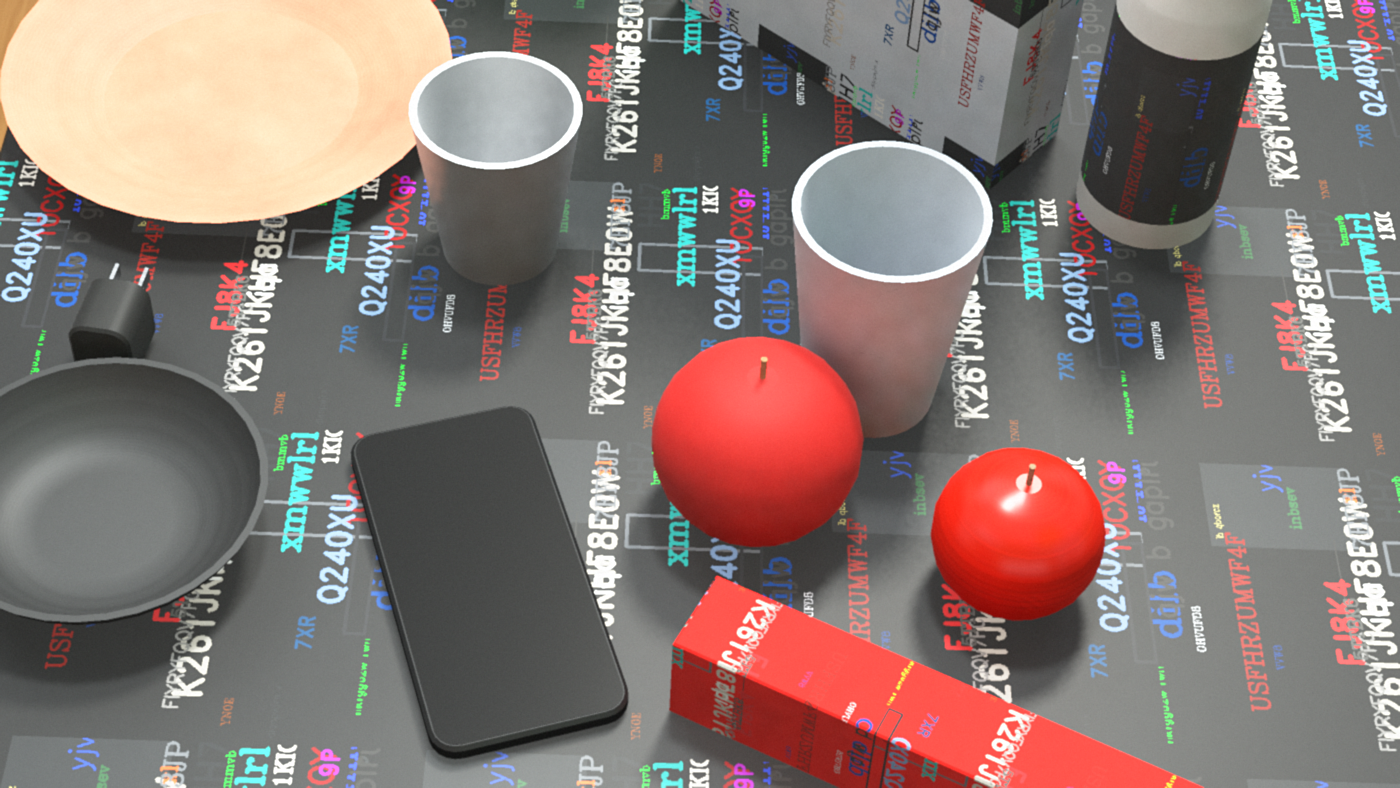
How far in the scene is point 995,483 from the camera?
36.77 inches

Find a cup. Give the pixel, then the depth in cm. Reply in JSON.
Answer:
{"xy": [886, 234], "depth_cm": 101.8}

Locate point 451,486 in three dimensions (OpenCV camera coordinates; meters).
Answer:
(-0.099, 0.037, 0.989)

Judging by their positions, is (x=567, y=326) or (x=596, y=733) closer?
(x=596, y=733)

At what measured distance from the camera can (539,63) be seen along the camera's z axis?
1050mm

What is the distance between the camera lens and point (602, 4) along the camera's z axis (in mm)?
1200

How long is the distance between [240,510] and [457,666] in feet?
0.363

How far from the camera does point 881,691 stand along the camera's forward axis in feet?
2.916

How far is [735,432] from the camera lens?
0.932 metres

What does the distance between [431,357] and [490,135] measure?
10.5cm

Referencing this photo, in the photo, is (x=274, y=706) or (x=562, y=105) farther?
(x=562, y=105)

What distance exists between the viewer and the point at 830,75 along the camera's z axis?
3.795 feet

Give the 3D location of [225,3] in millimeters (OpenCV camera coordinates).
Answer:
(-226, -186, 1181)

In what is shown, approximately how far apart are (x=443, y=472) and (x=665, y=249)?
0.534 ft

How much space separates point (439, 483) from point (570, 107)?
0.564 ft

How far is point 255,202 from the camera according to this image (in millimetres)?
1081

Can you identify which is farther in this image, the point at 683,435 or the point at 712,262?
the point at 712,262

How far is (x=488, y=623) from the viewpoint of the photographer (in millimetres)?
946

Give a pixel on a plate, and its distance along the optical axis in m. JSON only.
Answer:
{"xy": [218, 99], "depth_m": 1.139}
